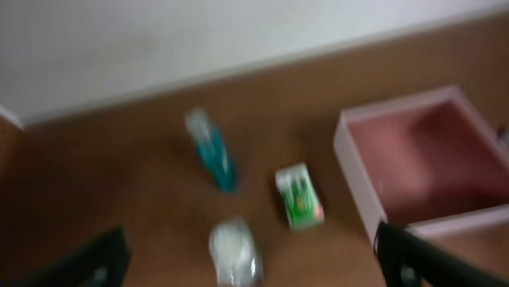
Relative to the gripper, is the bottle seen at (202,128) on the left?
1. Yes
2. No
1
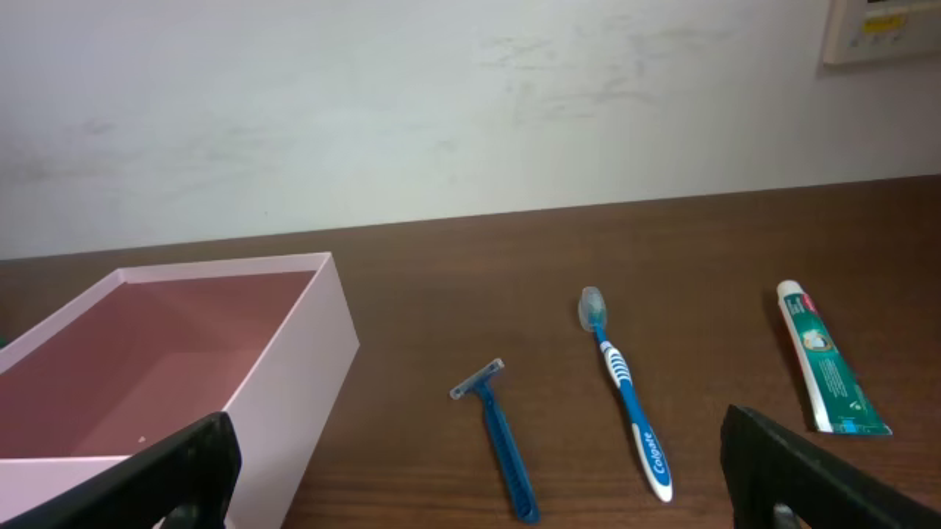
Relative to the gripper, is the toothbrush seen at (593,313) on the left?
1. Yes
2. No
2
